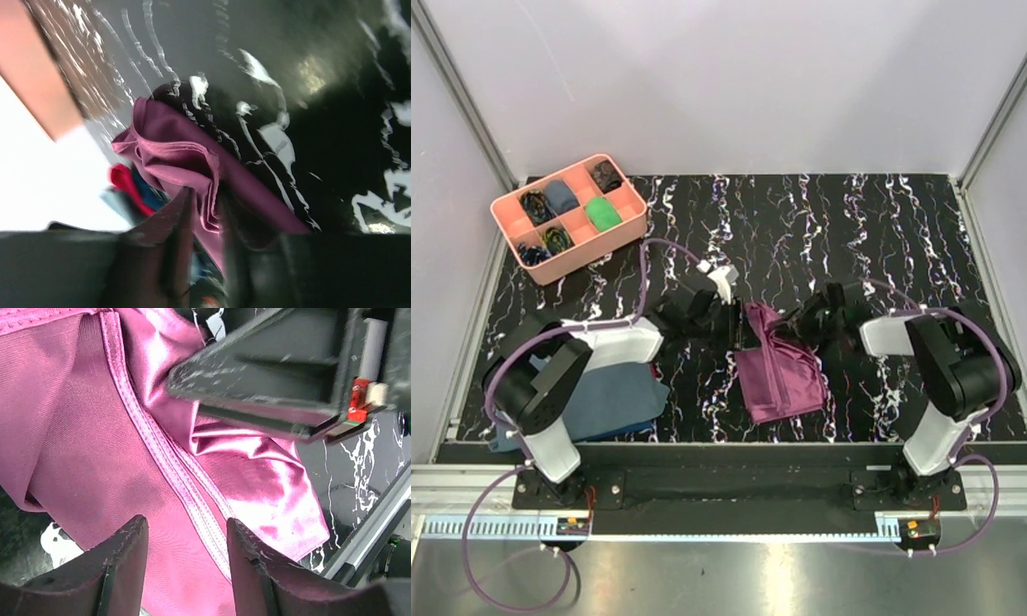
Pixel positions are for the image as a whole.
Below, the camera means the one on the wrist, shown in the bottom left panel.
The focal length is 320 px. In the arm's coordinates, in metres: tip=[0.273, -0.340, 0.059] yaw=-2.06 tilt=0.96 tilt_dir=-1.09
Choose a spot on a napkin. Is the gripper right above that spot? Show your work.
Napkin: pixel (93, 422)
Spot straight below the gripper: (157, 513)
Gap right in the picture ≈ -0.035 m
Gap up in the picture ≈ 0.046 m
Picture right, in the arm's axes = (cos(yaw), sin(yaw)) = (cos(-2.06), sin(-2.06)) = (-0.470, -0.883)
Picture up, in the arm's axes = (-sin(yaw), cos(yaw)) = (0.883, -0.470)
Move = gap right × picture right + gap up × picture up = -0.035 × (-0.470, -0.883) + 0.046 × (0.883, -0.470) = (0.057, 0.009) m
Goal = tip + move = (0.273, -0.340) + (0.057, 0.009) = (0.330, -0.331) m
Distance to move = √(0.057² + 0.009²) = 0.058 m
Lined up (within 0.02 m)? 0.058 ≥ 0.02, so no
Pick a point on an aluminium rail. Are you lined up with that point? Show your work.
Aluminium rail: pixel (390, 505)
Spot straight below the gripper: (157, 513)
Gap right in the picture ≈ 0.372 m
Gap up in the picture ≈ -0.039 m, ignoring height (the point only appears above the landing spot because of the viewpoint)
Picture right, in the arm's axes = (cos(yaw), sin(yaw)) = (cos(-2.06), sin(-2.06)) = (-0.470, -0.883)
Picture up, in the arm's axes = (-sin(yaw), cos(yaw)) = (0.883, -0.470)
Move = gap right × picture right + gap up × picture up = 0.372 × (-0.470, -0.883) + (-0.039) × (0.883, -0.470) = (-0.209, -0.310) m
Goal = tip + move = (0.273, -0.340) + (-0.209, -0.310) = (0.064, -0.650) m
Distance to move = √((-0.209)² + (-0.310)²) = 0.374 m
Lined up (within 0.02 m)? 0.374 ≥ 0.02, so no
